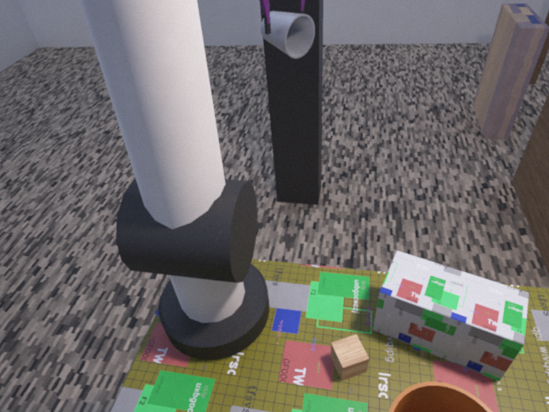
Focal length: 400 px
Input: If I'm looking through this camera, how far away is the cube located at column 349, row 357?
Output: The depth is 15.5 in.
Input: If you measured from the camera, would the spot at pixel column 102, row 117 or the cup located at column 295, row 33 be closer?
Output: Should be the cup located at column 295, row 33.
Input: Is the spot at pixel column 535, row 243 nearer to the point the photo was taken from than the box located at column 452, row 314? Yes or no?
Output: no
Input: Let me know the depth of the spot at pixel column 415, row 154.
Output: Close to 82.4 in.
Input: Does the gap between the lens and the spot at pixel column 393, row 324 exceed 20 in? Yes or no?
Output: no
Input: closest to cam between the spot at pixel column 304, row 155 and the spot at pixel column 204, row 355?
Output: Pretty sure it's the spot at pixel column 204, row 355.
